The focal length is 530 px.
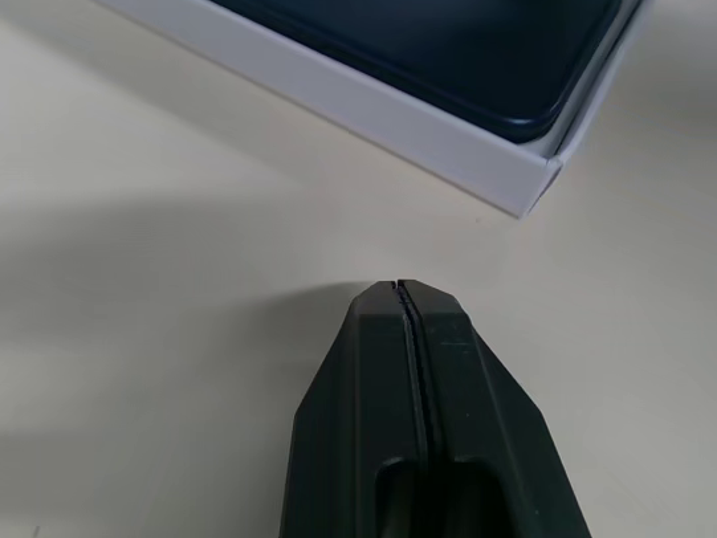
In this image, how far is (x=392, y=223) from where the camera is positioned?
0.407 ft

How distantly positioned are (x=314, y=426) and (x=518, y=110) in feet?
0.29

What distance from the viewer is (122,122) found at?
0.13 m

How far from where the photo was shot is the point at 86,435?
97 millimetres

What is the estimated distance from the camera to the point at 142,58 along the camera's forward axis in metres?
0.14

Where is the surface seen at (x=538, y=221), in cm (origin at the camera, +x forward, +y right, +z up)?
(12.8, 4.4, 1.2)

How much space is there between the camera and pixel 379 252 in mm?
120

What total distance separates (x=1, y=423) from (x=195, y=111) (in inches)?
3.24

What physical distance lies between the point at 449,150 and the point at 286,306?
0.173 feet

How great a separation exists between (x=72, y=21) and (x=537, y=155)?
5.24 inches

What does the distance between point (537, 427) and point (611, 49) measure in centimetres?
11.7

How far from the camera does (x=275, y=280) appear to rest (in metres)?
0.11

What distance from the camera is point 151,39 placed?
14.3 cm

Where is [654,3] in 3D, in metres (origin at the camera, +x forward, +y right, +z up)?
(0.168, 0.097, 0.088)

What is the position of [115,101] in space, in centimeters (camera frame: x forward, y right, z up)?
(13.1, -6.3, 4.3)

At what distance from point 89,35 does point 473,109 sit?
10.9 centimetres

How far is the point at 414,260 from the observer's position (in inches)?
4.73

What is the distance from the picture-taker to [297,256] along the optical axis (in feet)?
0.38
